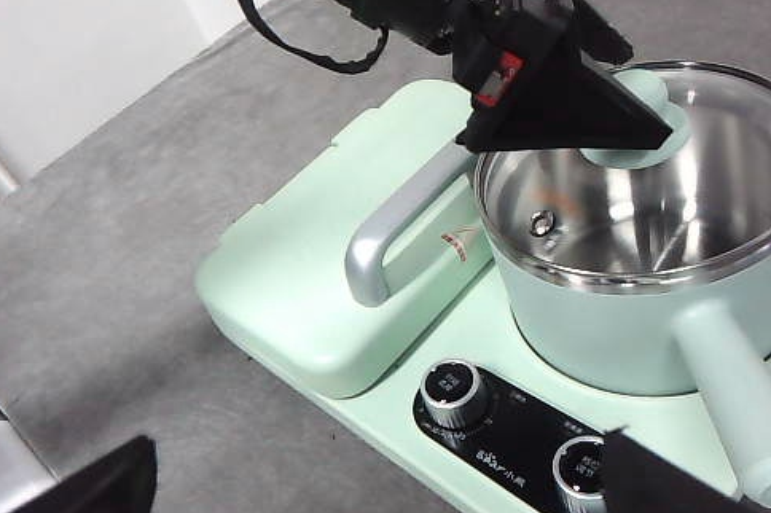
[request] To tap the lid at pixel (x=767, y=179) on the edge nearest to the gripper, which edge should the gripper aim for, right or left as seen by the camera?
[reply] Left
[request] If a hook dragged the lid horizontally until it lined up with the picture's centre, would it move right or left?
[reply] Left
